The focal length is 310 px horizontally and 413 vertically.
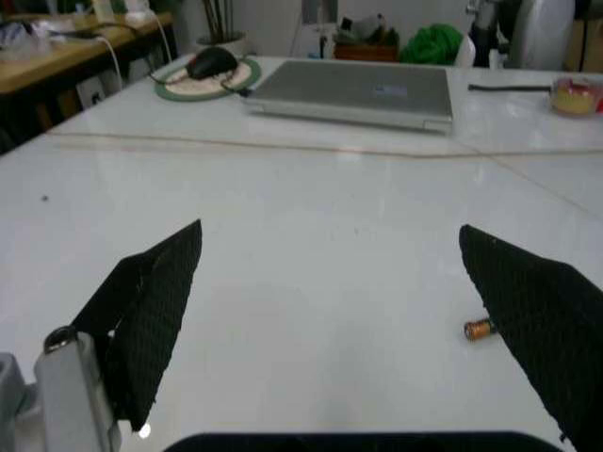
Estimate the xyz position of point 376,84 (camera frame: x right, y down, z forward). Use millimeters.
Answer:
(125, -173, 488)

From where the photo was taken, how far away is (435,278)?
246 millimetres

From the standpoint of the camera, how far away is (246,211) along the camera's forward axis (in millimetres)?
319

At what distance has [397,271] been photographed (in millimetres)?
253

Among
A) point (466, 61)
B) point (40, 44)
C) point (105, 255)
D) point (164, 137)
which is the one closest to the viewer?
point (105, 255)

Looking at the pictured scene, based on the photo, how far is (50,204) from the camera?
13.80 inches

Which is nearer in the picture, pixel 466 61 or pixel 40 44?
pixel 466 61

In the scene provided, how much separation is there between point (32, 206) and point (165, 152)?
155mm

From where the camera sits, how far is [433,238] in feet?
0.904

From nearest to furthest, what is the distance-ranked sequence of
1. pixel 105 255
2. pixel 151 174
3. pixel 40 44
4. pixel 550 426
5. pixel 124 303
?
1. pixel 124 303
2. pixel 550 426
3. pixel 105 255
4. pixel 151 174
5. pixel 40 44

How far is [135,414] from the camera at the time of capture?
7.7 centimetres

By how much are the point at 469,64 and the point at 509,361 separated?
2.197 ft

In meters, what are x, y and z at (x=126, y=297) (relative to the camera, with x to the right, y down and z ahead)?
(-0.045, 0.014, 0.080)

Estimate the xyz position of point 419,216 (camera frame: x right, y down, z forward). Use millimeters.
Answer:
(118, -9, 298)

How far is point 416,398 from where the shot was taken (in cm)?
18.6

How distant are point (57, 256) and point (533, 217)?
45.6 centimetres

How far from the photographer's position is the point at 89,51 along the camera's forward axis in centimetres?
100.6

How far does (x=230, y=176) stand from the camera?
367 millimetres

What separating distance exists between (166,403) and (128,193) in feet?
0.751

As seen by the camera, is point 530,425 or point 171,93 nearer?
point 530,425

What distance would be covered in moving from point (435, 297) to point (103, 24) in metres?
1.410

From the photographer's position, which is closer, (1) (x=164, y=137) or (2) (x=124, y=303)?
(2) (x=124, y=303)

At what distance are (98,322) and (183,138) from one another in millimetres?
405
